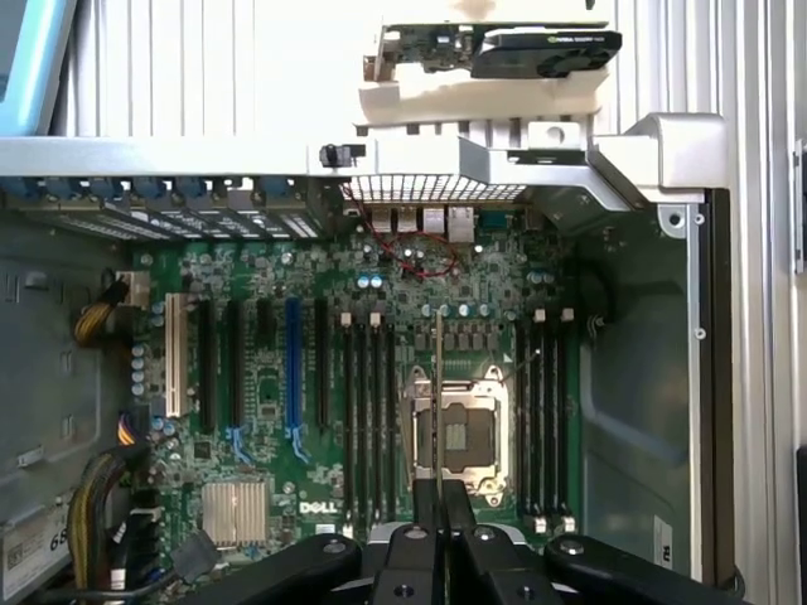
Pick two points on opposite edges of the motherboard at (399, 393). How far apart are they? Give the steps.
Physical size ≈ 31.7 cm
Edge pixels: (134, 409), (576, 383)
Apparent size = √((576 - 134)² + (409 - 383)²) = 443 px
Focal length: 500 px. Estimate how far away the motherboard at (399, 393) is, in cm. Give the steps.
Distance from the camera = focal length × physical size / apparent size = 500 × 31.7 / 443 = 35.8 cm
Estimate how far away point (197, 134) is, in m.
0.372
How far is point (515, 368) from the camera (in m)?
0.362
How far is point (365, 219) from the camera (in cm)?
35.4
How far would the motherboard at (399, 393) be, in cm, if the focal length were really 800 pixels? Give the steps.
Distance from the camera = focal length × physical size / apparent size = 800 × 31.7 / 443 = 57.2 cm
